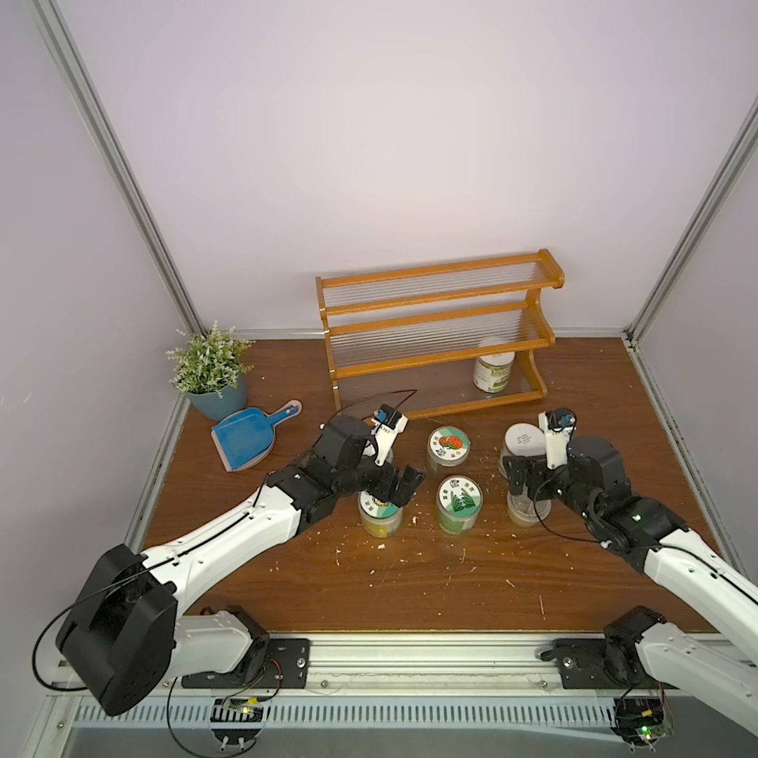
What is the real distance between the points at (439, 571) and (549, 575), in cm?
20.0
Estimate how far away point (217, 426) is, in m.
1.034
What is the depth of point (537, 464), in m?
0.716
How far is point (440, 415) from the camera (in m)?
1.058
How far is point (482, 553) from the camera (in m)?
0.868
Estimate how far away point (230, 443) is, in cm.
102.0
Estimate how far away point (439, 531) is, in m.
0.891
